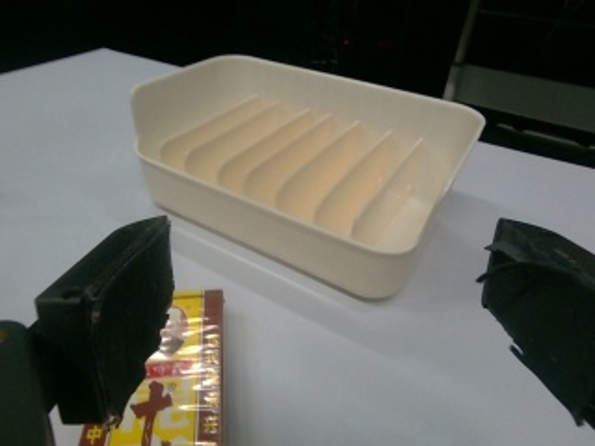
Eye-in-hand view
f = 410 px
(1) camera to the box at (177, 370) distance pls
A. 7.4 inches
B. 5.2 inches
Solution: A. 7.4 inches
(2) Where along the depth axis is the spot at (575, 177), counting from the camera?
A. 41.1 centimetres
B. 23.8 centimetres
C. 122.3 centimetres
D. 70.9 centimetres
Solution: A. 41.1 centimetres
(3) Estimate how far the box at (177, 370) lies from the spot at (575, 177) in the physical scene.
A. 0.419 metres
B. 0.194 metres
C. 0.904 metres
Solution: A. 0.419 metres
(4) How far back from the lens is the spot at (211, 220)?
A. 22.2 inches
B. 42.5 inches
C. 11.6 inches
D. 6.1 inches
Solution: C. 11.6 inches
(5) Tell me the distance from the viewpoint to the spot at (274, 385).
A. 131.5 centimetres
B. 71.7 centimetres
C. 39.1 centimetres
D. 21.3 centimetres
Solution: D. 21.3 centimetres
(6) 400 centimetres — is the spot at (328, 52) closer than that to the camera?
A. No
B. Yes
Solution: B. Yes
